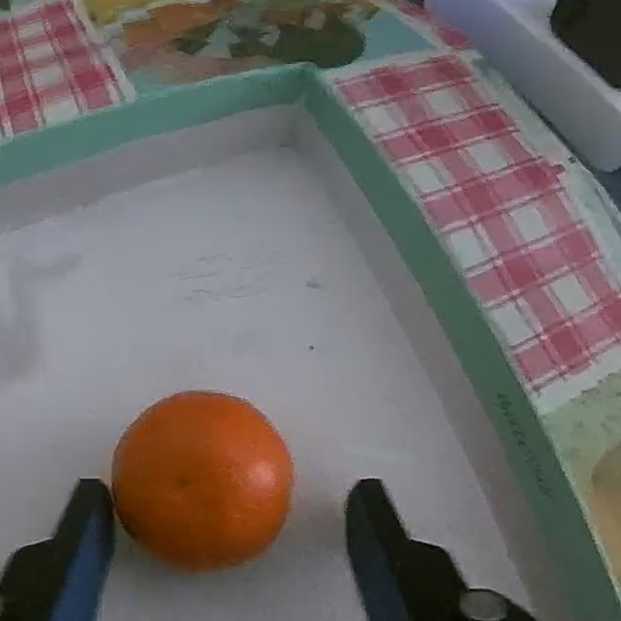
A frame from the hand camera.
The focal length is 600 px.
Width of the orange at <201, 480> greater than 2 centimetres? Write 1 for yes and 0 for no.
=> 1
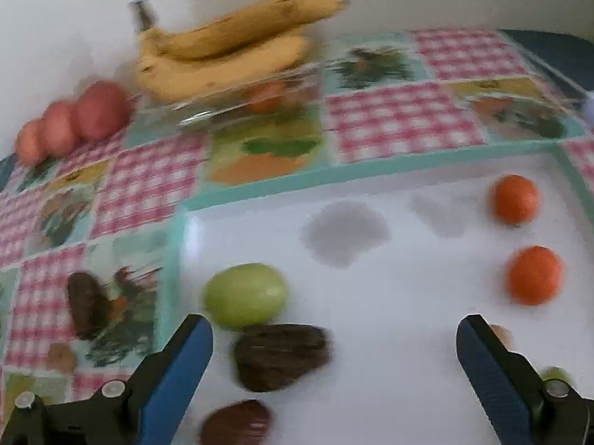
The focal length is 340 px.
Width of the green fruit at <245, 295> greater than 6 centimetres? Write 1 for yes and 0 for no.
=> 0
